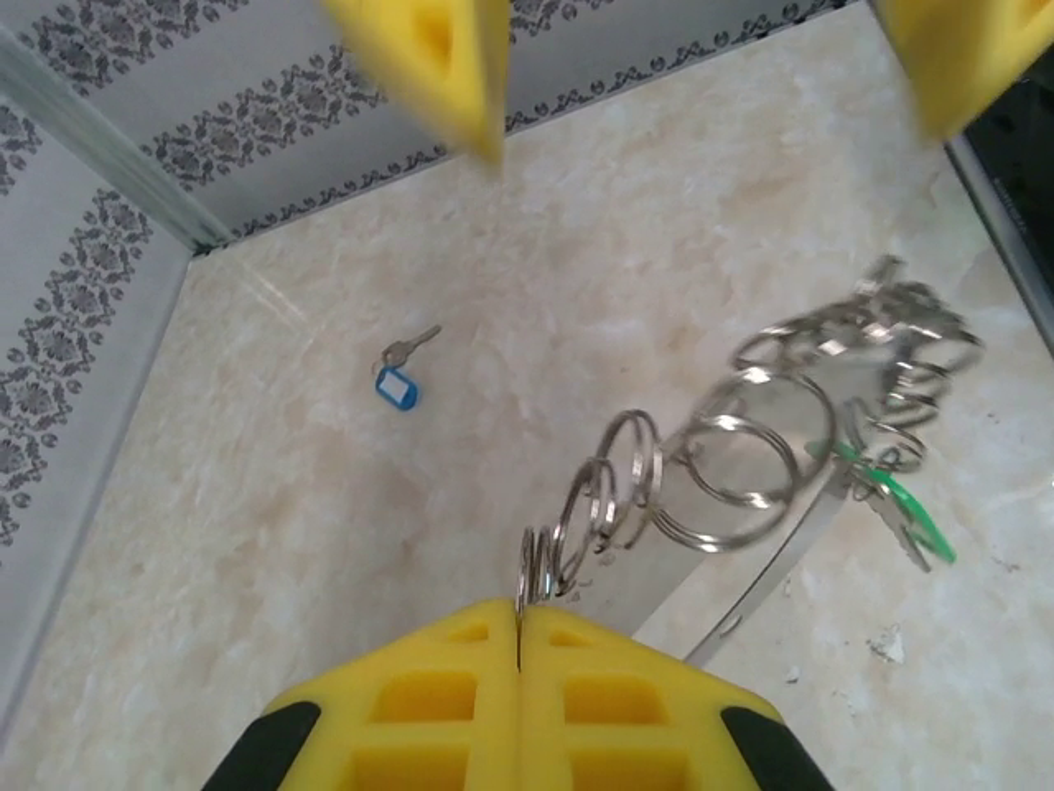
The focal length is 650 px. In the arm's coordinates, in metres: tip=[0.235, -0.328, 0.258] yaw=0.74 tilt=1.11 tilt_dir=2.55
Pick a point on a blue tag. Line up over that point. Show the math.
Blue tag: pixel (397, 388)
Going straight down, the gripper lands at: (758, 777)
Error right in the picture ~ -0.208 m
Error up in the picture ~ 0.256 m
Picture right, in the arm's axes = (cos(yaw), sin(yaw)) = (cos(0.74), sin(0.74)) = (0.738, 0.674)
Picture up, in the arm's axes = (-sin(yaw), cos(yaw)) = (-0.674, 0.738)
Move = error right * picture right + error up * picture up = -0.208 * (0.738, 0.674) + 0.256 * (-0.674, 0.738) = (-0.326, 0.049) m
Target = tip + move = (0.235, -0.328) + (-0.326, 0.049) = (-0.091, -0.279) m
Length of the move = sqrt((-0.326)**2 + 0.049**2) = 0.330 m
Lined up already (within 0.02 m)? 0.330 >= 0.02, so no
